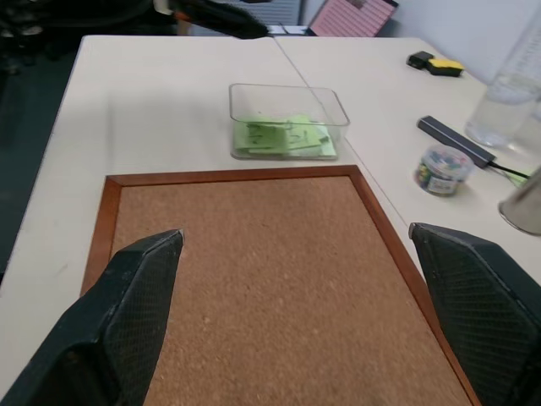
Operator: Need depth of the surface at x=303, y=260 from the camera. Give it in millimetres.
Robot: 305
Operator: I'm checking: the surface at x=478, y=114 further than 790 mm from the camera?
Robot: No
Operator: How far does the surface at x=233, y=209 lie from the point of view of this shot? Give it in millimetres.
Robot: 342
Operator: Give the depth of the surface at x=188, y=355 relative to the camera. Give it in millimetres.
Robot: 235
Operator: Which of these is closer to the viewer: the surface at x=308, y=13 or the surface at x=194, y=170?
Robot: surface at x=194, y=170
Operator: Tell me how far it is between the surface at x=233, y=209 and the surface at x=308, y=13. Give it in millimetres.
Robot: 1100
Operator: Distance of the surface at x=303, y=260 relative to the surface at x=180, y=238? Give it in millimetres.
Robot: 218
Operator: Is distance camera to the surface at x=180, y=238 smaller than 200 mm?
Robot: Yes
